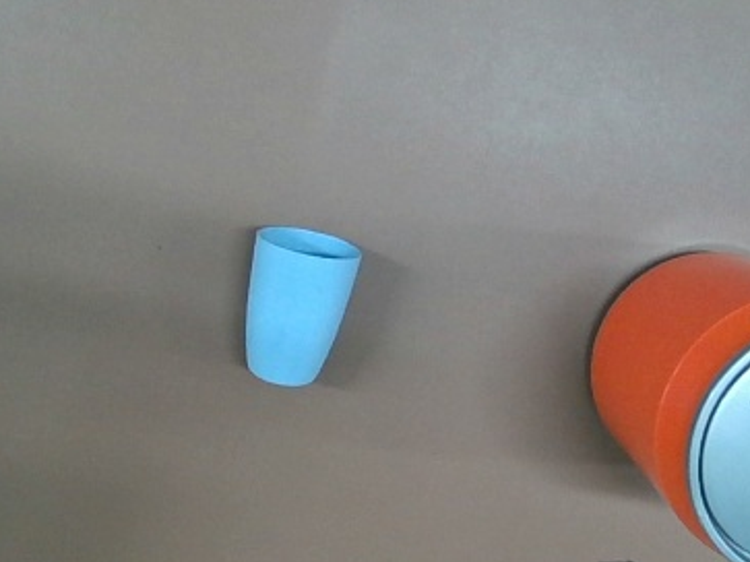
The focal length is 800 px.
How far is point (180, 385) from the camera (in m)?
0.651
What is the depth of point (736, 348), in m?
0.448
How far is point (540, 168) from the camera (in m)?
0.620
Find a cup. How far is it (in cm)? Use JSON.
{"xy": [302, 271], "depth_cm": 56.6}
